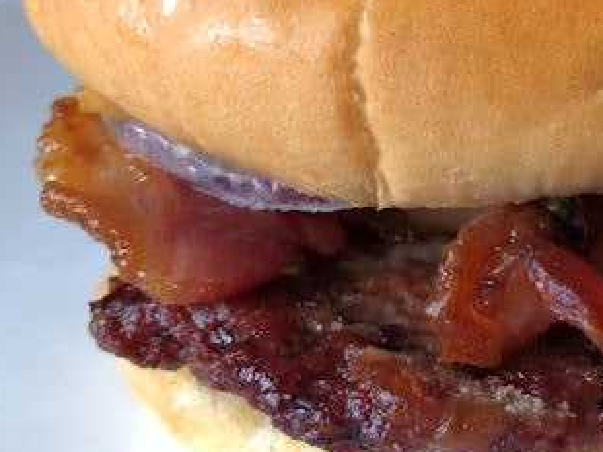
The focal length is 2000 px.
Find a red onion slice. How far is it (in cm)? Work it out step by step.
Position in the image: (214, 172)
Edges: (107, 127), (347, 209)
Size in pixels = sqrt((347 - 107)^2 + (209 - 127)^2) = 254 px
True size: about 3.0 cm
Depth = focal length * true size / size in pixels = 2000 * 3.0 / 254 = 23.6 cm
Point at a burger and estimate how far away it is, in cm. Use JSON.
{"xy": [526, 129], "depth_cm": 21.3}
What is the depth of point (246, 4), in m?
0.214
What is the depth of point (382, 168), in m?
0.218
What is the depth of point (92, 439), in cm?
25.6
